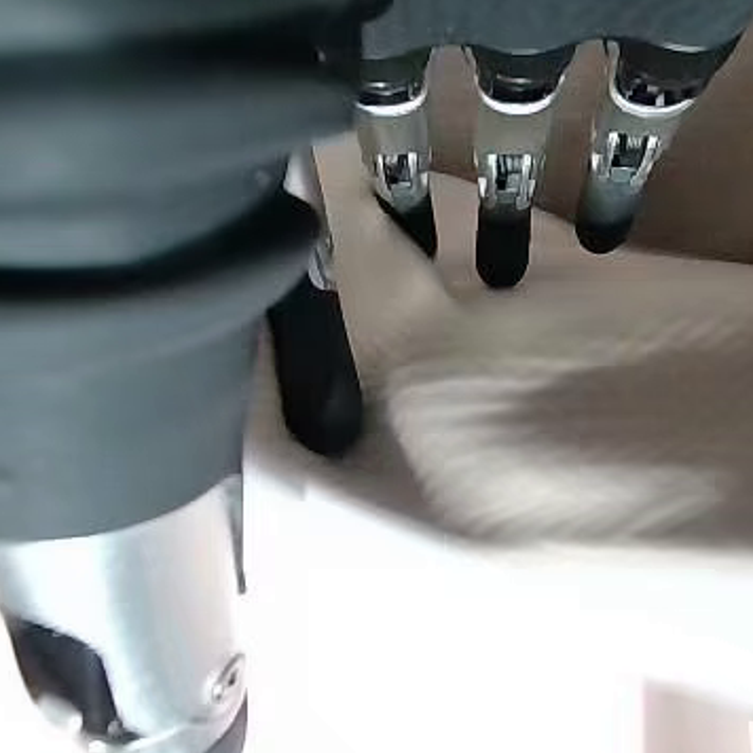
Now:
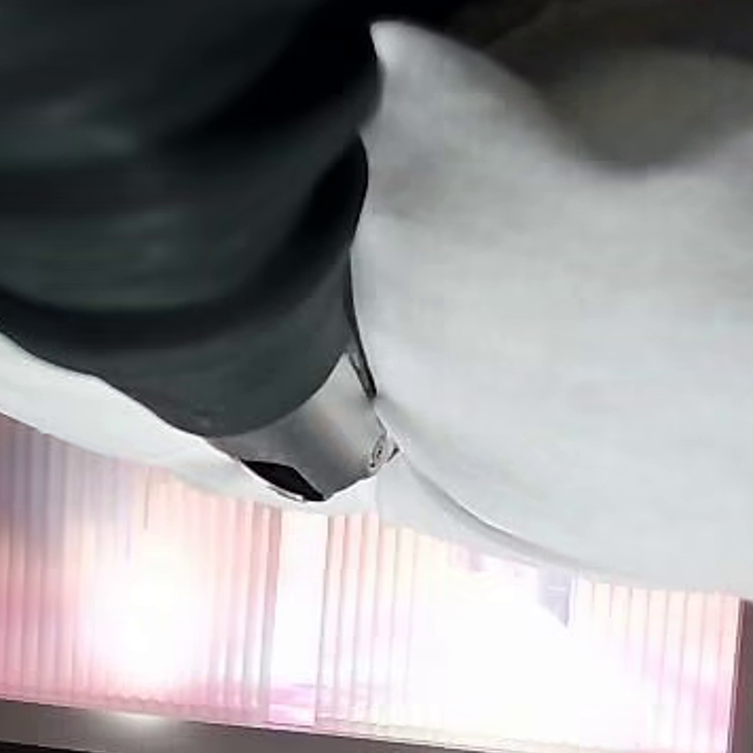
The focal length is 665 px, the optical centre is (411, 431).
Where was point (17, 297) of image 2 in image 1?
on the gripper
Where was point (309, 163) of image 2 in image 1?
moved
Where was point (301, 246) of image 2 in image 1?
moved
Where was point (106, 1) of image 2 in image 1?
on the gripper
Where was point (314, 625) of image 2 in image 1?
out of view
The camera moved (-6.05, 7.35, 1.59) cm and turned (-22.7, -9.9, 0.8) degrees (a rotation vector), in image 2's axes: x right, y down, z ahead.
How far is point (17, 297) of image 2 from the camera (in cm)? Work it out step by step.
Same point in image 1: it moves with the camera, so can't triangulate
Depth by eye ≈ 8.7 cm
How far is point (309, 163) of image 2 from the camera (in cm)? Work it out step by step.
Same point in image 1: it moved, so can't triangulate
Depth by eye ≈ 7.8 cm
